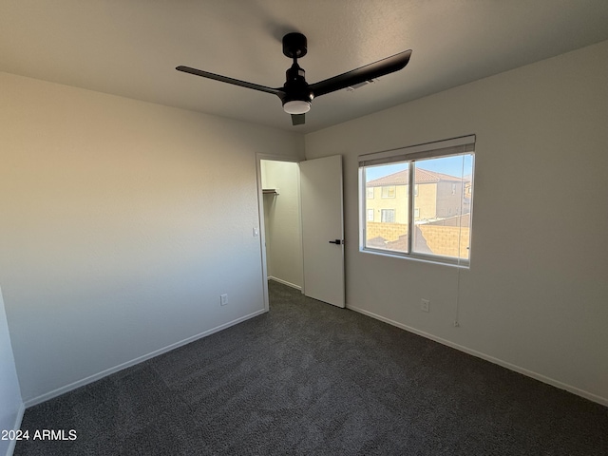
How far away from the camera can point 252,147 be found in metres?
3.12

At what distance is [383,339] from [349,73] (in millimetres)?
2462

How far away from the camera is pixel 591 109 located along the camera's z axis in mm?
1693

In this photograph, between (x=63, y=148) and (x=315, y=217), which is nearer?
(x=63, y=148)

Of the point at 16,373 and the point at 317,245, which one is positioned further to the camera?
the point at 317,245

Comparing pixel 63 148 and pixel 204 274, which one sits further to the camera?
pixel 204 274

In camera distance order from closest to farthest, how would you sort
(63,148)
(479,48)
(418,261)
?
(479,48) < (63,148) < (418,261)

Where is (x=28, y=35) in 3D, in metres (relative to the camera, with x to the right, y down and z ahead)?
(-1.52, -1.06, 1.41)

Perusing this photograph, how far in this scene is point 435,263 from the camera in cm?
254

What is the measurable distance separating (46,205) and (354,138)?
2984 millimetres

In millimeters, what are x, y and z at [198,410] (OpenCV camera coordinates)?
(-760, 1312, 1825)

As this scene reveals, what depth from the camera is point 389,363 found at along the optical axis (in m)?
2.29

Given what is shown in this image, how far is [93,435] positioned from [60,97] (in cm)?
243

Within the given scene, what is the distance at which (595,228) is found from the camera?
173 centimetres

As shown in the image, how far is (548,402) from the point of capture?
5.94 ft

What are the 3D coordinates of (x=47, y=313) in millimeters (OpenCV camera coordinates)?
(-2001, 662, 1981)

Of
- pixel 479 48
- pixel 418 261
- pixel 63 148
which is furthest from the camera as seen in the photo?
pixel 418 261

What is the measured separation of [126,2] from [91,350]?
8.29 ft

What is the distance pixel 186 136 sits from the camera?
2.62 m

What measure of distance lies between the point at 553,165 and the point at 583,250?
631 mm

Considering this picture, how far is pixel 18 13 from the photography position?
1246mm

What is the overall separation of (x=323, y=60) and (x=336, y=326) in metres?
2.63

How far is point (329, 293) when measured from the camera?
358 centimetres
